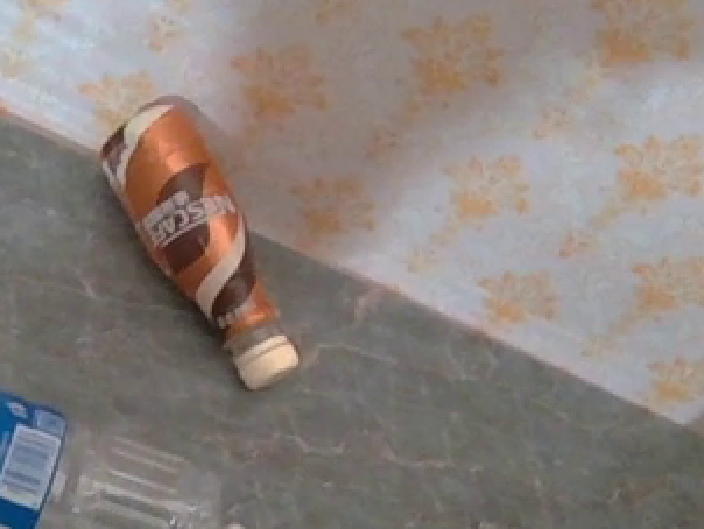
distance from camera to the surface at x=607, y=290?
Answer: It's 63.1 cm away.
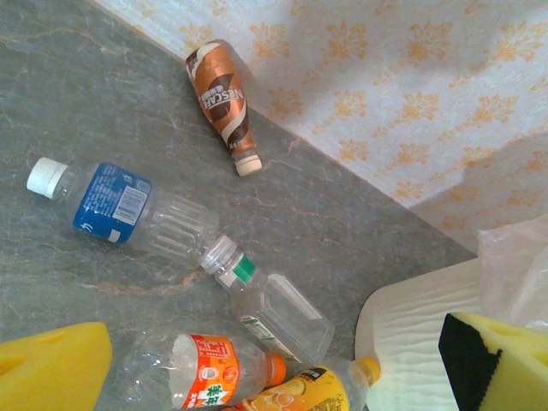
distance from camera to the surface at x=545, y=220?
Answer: It's 31.4 cm away.
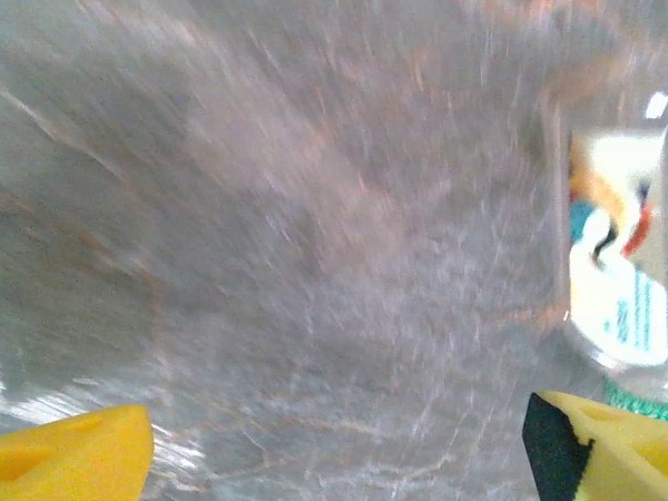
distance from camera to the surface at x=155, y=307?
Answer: It's 10.8 cm away.
